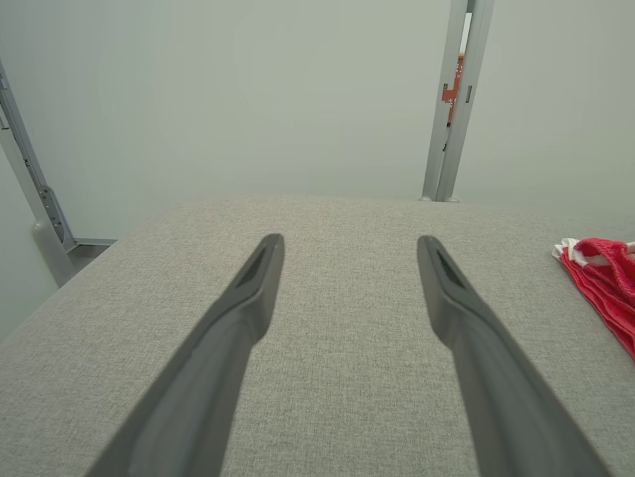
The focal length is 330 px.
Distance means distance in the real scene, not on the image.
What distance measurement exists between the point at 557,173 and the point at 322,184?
570 millimetres

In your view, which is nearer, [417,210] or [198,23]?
[417,210]

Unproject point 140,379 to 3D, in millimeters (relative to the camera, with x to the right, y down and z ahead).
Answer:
(-123, 98, 234)

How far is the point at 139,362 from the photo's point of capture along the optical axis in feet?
0.802

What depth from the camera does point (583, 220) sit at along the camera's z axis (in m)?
0.416

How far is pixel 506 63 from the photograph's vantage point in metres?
0.618

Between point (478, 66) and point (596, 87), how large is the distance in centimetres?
26.3

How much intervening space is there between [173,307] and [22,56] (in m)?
0.813

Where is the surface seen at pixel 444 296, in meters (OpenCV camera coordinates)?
(0.032, 0.015, 0.080)

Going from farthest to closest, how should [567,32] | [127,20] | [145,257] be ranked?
[127,20]
[567,32]
[145,257]

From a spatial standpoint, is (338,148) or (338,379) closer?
(338,379)

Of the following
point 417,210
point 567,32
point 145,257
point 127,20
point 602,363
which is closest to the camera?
point 602,363

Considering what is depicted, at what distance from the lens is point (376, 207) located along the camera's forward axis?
17.32 inches

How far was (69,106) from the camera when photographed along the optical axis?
0.757 metres

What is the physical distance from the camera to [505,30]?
589 mm

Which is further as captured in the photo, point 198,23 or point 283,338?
point 198,23

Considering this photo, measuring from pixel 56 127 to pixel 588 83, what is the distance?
121.5 cm

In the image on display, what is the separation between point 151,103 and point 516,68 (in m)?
0.796

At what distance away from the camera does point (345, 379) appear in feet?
0.733

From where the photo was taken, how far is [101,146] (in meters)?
0.801

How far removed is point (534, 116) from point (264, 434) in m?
0.791

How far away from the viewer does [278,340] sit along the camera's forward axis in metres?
0.254

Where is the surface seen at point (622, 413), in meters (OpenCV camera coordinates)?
(0.199, 0.115, 0.192)
